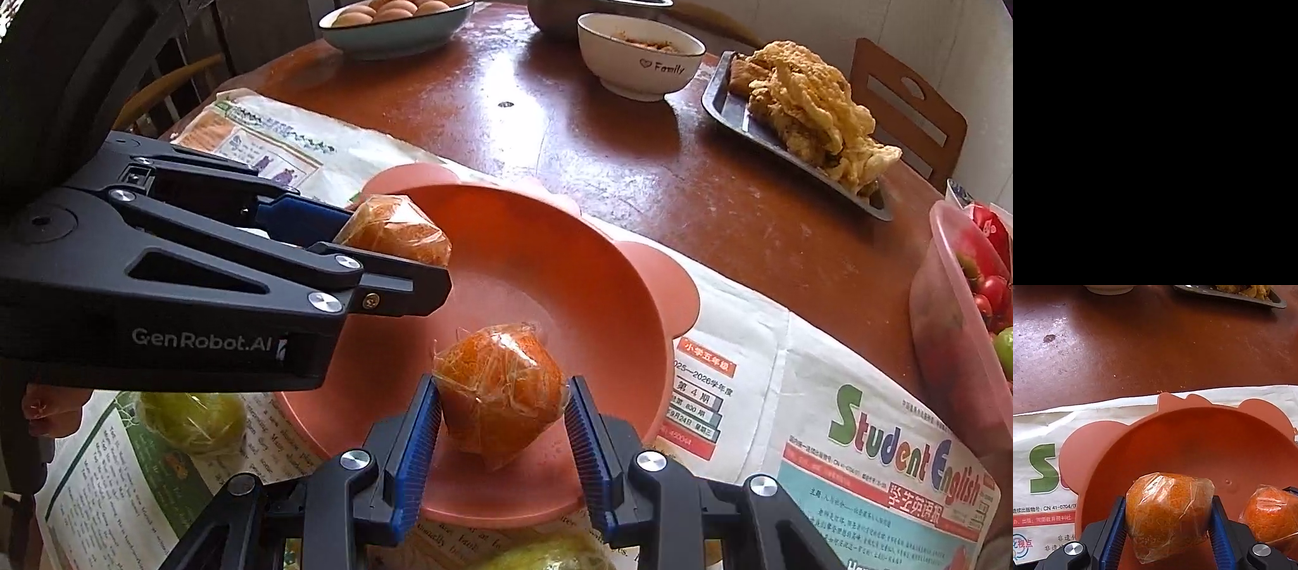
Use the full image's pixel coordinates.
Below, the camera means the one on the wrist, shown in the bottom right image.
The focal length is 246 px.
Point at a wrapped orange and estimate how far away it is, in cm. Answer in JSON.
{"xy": [1166, 517], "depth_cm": 9.4}
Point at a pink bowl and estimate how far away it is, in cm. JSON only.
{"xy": [1206, 438], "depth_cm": 16.3}
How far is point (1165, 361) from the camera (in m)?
0.209
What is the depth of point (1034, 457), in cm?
13.9
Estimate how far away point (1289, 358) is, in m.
0.261
